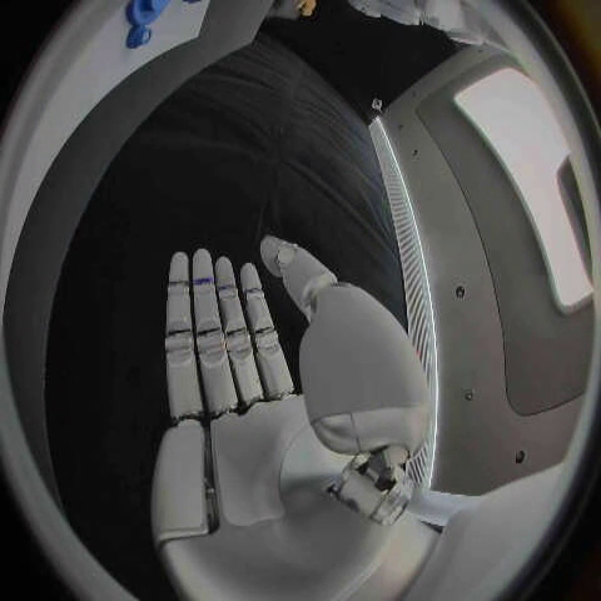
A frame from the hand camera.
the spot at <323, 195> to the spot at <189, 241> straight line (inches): 32.2
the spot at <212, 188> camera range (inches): 21.7
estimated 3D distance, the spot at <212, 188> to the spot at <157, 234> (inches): 10.1
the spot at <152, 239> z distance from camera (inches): 15.7
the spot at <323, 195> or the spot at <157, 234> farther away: spot at <323, 195>
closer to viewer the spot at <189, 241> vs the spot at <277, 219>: spot at <189, 241>
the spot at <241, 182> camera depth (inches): 25.1
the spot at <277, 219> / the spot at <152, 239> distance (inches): 19.7
